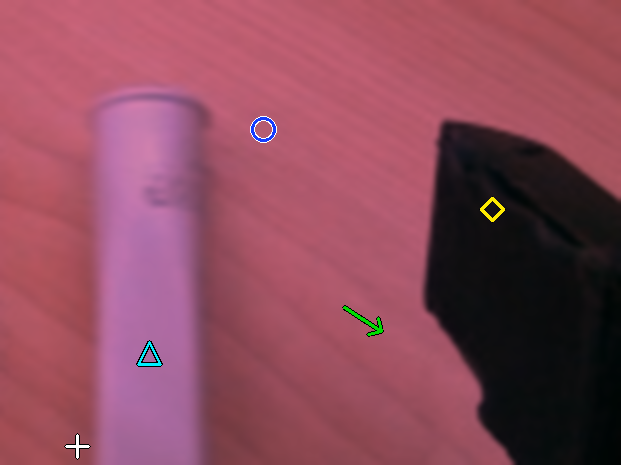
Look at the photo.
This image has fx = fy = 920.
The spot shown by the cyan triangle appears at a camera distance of 6.6 inches.
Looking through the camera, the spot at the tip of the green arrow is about 7.7 inches away.
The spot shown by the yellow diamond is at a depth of 3.7 inches.
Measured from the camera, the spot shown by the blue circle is 8.3 inches away.
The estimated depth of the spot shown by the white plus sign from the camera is 7.1 inches.
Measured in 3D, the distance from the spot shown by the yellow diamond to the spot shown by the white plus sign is 4.5 inches.
